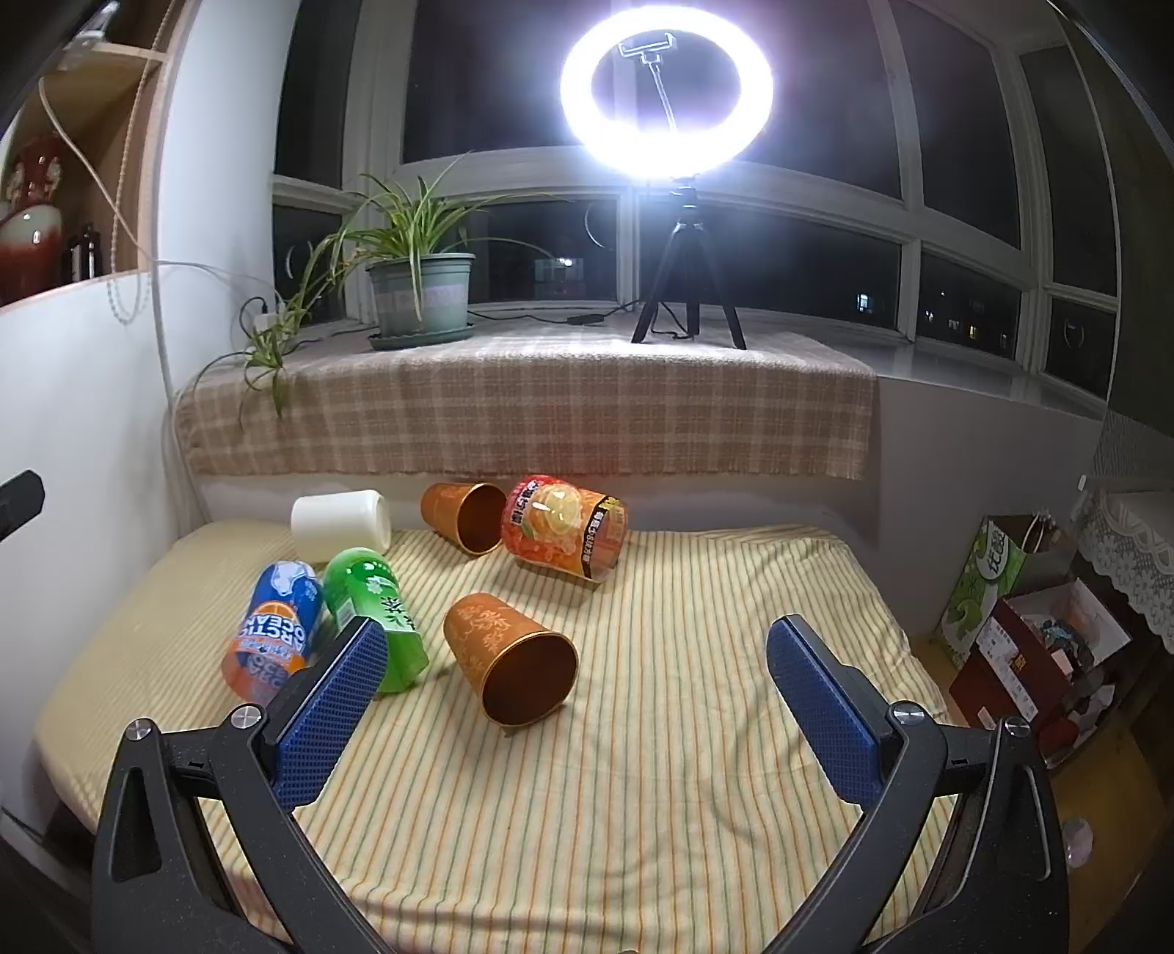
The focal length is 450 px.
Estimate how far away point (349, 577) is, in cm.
31.2
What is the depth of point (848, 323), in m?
1.103
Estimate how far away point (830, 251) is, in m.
1.014
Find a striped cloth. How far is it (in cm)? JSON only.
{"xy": [670, 813], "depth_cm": 20.3}
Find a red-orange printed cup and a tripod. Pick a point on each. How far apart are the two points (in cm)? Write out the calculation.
Red-orange printed cup: pixel (569, 528), depth ≈ 37.7 cm
Tripod: pixel (690, 236), depth ≈ 44.8 cm
Gap across the image ≈ 34.8 cm
Depth gap = 44.8 - 37.7 = 7.1 cm
Distance = √(gap across the image² + depth gap²) = √(34.8² + 7.1²) = 35.5 cm
